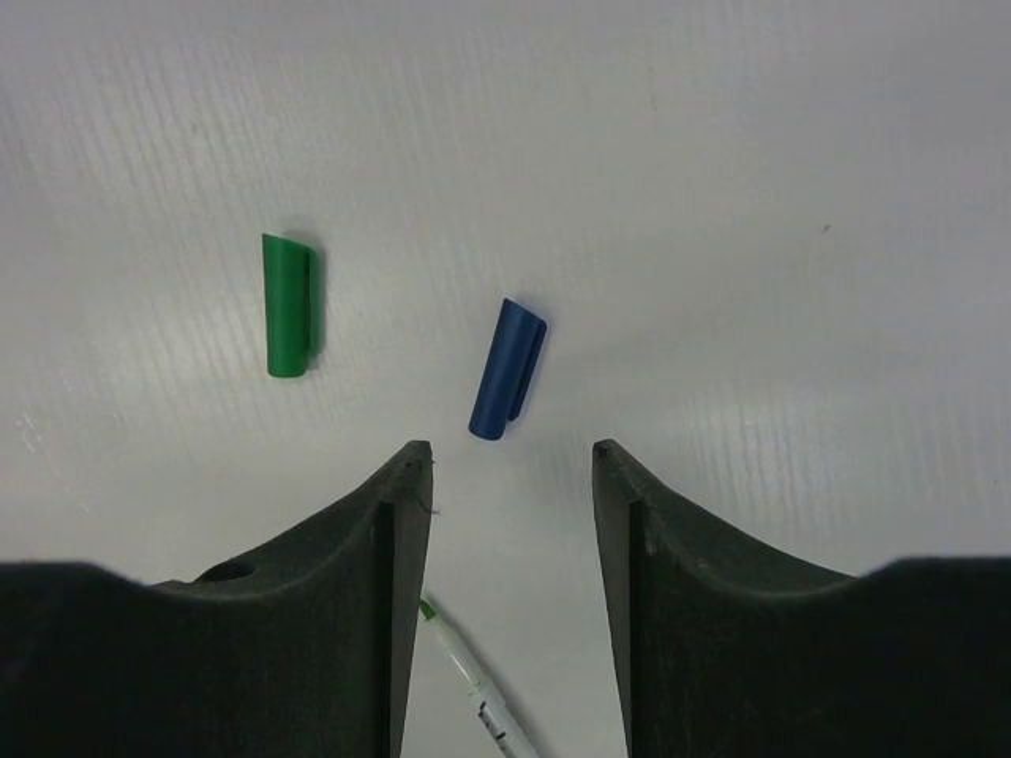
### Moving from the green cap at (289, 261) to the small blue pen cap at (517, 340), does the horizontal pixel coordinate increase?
Yes.

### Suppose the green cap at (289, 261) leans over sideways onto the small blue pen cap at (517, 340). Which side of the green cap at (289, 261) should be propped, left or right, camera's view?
Right.

